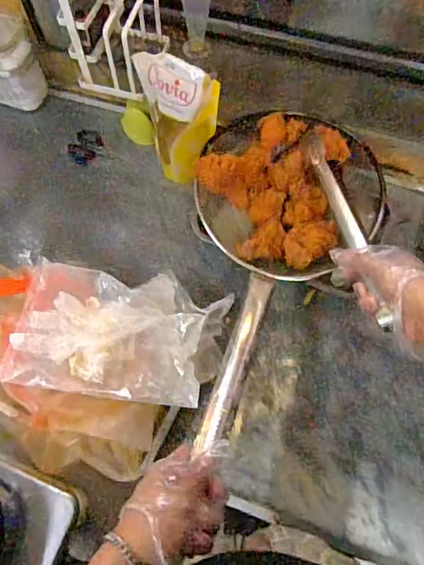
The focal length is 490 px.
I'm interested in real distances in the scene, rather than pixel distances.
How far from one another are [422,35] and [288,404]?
68.3 centimetres

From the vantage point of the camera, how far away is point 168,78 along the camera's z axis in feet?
2.35

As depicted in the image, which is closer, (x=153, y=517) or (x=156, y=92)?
(x=153, y=517)

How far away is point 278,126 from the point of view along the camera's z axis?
0.81 metres

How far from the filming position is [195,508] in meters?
0.46

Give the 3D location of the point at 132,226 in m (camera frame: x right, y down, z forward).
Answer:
(-0.144, -0.102, 0.881)

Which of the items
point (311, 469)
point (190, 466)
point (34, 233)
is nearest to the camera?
point (190, 466)

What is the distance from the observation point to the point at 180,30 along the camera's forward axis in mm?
871

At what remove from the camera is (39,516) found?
575mm

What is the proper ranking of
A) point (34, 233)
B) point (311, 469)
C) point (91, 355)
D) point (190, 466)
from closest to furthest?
1. point (190, 466)
2. point (91, 355)
3. point (311, 469)
4. point (34, 233)

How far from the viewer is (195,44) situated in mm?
883

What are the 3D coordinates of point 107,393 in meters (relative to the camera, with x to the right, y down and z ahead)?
(-0.134, 0.140, 0.633)

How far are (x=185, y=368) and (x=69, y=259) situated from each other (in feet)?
1.01

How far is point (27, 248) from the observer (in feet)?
2.73

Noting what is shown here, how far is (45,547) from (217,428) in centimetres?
23.9

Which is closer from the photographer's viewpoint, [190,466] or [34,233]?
[190,466]

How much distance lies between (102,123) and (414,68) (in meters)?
0.60

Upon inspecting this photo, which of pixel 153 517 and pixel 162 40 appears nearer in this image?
pixel 153 517

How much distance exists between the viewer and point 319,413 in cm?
75.0

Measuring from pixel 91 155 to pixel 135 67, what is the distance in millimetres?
236

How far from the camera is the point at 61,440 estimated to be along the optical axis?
0.64 metres

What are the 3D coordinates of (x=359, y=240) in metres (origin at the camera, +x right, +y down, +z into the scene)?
(0.191, -0.056, 0.656)

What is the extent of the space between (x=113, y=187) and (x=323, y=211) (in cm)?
38.5
